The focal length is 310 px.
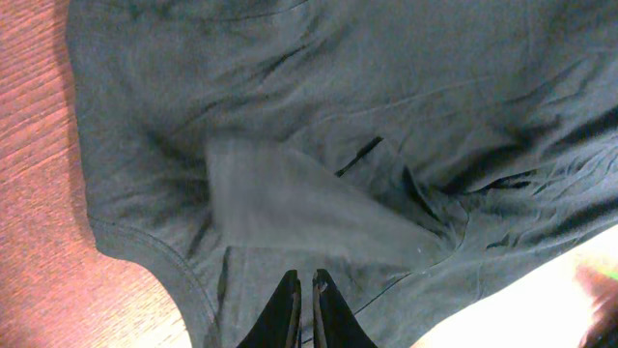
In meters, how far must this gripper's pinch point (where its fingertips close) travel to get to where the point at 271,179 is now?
0.150

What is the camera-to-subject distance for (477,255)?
30.5 cm

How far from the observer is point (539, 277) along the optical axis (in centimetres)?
33.6

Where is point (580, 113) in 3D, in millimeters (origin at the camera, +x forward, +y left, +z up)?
(307, -267, 60)

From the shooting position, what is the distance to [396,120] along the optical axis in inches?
10.14

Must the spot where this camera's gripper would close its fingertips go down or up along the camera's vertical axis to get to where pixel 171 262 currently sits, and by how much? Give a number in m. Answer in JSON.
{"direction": "down", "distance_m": 0.031}

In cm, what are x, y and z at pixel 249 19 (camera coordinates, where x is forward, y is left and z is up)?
(21.6, 4.3, 10.7)

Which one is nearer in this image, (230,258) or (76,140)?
(76,140)

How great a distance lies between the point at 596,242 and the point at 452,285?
0.626 ft

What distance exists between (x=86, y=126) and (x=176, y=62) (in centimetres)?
7.1

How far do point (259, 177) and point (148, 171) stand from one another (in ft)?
0.251

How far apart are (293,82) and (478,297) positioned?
279 mm

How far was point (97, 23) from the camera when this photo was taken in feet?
0.633

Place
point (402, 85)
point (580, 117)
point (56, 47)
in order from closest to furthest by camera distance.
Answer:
1. point (56, 47)
2. point (402, 85)
3. point (580, 117)

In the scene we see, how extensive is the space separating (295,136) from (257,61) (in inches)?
2.37

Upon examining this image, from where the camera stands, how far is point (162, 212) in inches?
8.78

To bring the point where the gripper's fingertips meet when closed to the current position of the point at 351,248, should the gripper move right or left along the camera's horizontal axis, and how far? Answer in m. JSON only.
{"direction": "right", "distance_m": 0.036}

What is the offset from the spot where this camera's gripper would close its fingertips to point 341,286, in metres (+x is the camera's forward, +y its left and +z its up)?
(0.176, -0.027, -0.063)

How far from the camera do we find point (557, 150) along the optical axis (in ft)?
1.010

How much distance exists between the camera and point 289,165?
0.791 ft

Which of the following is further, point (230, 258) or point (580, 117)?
point (580, 117)

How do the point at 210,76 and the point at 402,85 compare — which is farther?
the point at 402,85

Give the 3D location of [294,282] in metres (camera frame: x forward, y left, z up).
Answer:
(0.082, 0.005, -0.028)

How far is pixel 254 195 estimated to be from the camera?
0.238m

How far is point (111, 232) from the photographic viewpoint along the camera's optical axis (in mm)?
216

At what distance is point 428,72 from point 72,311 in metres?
0.322

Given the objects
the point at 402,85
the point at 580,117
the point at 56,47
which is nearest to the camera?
the point at 56,47
